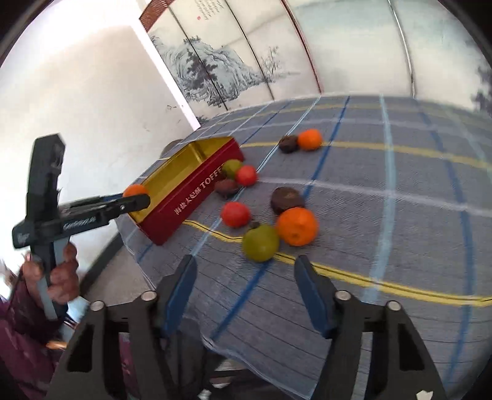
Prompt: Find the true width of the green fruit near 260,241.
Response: I'd put it at 34 millimeters.

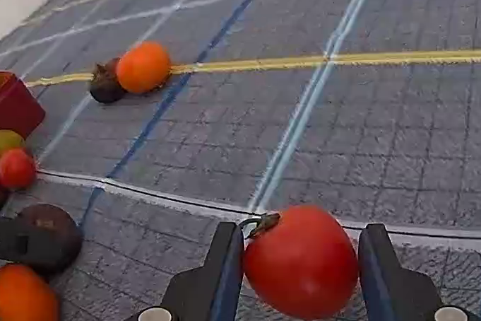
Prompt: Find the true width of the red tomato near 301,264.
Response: I'd put it at 29 millimeters.

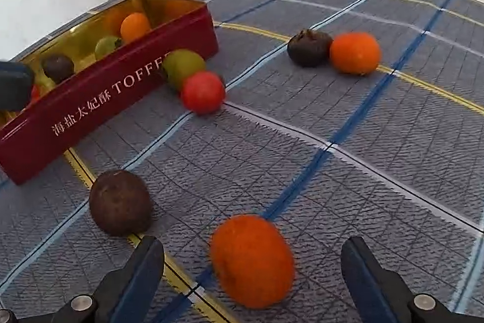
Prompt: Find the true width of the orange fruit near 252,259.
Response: I'd put it at 29 millimeters.

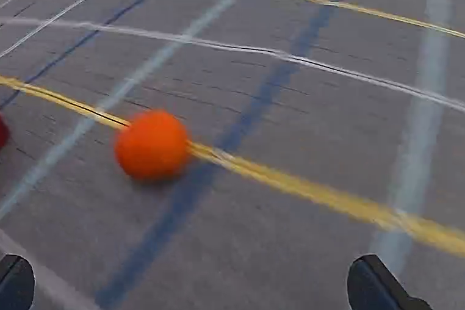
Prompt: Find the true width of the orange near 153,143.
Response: I'd put it at 40 millimeters.

